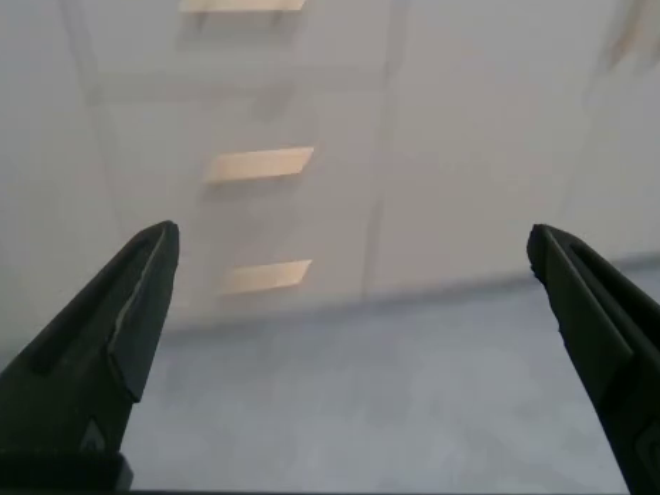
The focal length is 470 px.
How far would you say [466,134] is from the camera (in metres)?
0.754

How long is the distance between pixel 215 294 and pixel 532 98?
0.622m

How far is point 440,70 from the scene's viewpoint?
0.677 m

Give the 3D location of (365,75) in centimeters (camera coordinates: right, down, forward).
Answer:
(4.9, -24.2, 65.2)

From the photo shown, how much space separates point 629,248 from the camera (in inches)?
42.11

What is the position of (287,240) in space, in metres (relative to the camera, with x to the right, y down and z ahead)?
(-0.072, -0.012, 0.780)

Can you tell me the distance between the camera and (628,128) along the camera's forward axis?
32.97 inches

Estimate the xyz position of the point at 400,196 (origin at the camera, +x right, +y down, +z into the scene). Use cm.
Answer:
(12.0, -8.7, 79.3)

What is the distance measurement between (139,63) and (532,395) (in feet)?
2.859

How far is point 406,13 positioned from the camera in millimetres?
616

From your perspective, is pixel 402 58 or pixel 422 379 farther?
pixel 422 379

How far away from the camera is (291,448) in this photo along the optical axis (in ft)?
2.558

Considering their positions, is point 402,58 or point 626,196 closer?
point 402,58

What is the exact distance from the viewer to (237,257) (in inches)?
30.39

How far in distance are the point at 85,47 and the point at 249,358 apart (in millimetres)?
615

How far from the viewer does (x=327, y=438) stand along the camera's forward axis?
79.6 cm

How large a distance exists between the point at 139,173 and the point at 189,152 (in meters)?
0.076

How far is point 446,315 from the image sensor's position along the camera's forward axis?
1033 millimetres

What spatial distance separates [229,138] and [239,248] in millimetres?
193

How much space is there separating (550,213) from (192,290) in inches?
27.46

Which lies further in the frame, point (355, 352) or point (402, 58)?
point (355, 352)
